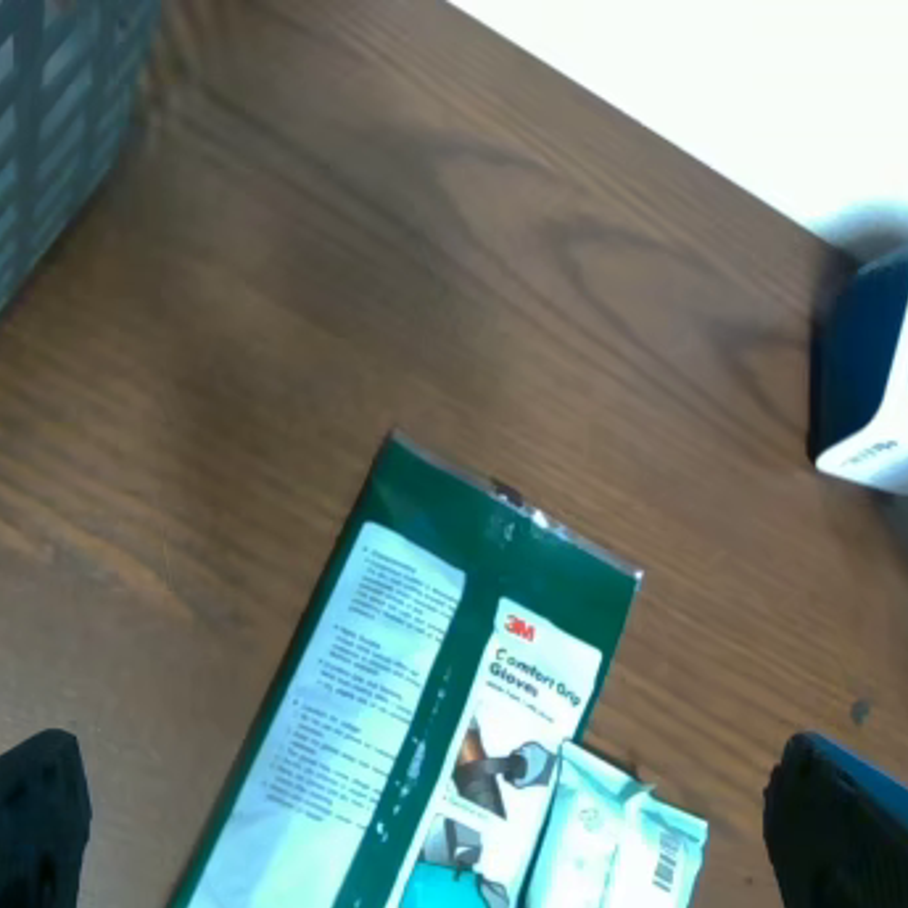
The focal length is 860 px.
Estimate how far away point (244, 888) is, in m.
0.316
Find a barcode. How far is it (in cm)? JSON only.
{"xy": [669, 840], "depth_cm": 37.7}
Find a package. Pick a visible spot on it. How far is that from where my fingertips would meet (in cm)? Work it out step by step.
Where the fingertips would meet: pixel (411, 779), depth ≈ 9.5 cm
Package: pixel (381, 806), depth ≈ 33.9 cm
Forward = object depth − fingertip depth = 33.9 − 9.5 = 24.4 cm
Right of the fingertips ≈ -1.4 cm
Down from the fingertips ≈ 9.7 cm
Total distance = √(forward² + right² + down²) = √(24.4² + (-1.4)² + 9.7²) = 26.3 cm
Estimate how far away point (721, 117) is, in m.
0.476
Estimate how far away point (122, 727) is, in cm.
32.6
